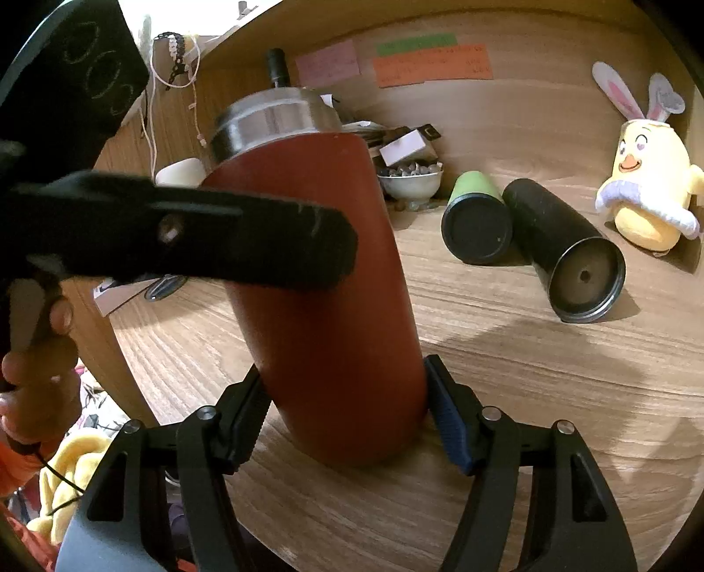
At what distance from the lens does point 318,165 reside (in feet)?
0.210

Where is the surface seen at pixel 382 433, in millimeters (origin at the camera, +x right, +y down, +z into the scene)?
(13, 50, 86)

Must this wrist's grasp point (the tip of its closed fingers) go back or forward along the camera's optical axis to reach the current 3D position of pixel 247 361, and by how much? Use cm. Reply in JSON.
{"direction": "forward", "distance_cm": 4.1}

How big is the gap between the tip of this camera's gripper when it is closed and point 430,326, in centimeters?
6.9

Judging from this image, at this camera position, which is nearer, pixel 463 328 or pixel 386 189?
pixel 463 328

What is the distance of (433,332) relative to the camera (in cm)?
16.5

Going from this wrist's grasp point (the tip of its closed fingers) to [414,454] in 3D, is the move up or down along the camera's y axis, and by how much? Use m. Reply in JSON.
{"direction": "down", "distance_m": 0.033}

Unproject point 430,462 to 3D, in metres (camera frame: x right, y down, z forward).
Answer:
(0.035, 0.072, 0.095)

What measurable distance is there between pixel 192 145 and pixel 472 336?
0.522 meters

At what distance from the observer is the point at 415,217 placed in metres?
0.362

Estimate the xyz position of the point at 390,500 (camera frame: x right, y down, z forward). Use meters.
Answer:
(0.017, 0.082, 0.083)

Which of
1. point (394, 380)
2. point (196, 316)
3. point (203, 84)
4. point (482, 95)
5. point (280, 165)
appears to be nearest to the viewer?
point (280, 165)

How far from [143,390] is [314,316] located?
178 mm

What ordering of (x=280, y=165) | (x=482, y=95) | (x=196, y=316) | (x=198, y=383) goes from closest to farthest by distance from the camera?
(x=280, y=165) < (x=198, y=383) < (x=196, y=316) < (x=482, y=95)

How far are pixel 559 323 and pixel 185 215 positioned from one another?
7.98 inches

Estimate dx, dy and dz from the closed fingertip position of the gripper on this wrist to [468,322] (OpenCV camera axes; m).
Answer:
(0.079, -0.017, 0.036)

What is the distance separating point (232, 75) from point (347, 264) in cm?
60.9

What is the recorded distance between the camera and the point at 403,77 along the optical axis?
1.182 ft

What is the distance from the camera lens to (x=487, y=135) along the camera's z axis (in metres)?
0.348

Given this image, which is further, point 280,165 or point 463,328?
point 463,328

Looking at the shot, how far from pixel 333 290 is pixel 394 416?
0.050 meters

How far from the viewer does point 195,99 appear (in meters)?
0.355

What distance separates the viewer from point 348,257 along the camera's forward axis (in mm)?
60

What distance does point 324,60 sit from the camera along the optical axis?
40.3 centimetres

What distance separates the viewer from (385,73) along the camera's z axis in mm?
370

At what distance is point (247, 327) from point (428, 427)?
0.091m

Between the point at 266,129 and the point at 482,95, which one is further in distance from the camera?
the point at 482,95
